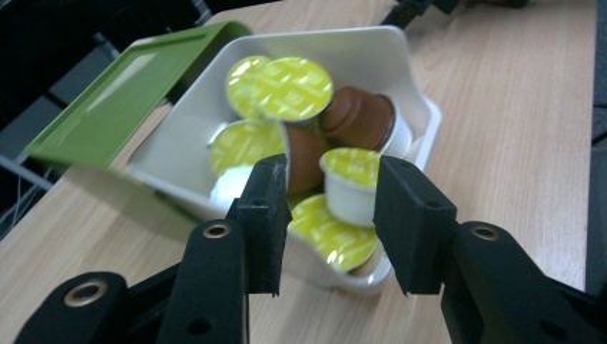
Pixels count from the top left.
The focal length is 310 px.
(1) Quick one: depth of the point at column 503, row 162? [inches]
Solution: 8.9
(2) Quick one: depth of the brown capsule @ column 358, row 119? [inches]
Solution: 7.6
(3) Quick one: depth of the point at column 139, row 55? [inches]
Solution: 11.0
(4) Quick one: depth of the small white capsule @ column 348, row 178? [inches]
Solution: 6.4
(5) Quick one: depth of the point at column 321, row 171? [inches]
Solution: 7.8
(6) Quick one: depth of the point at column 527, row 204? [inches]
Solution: 8.0
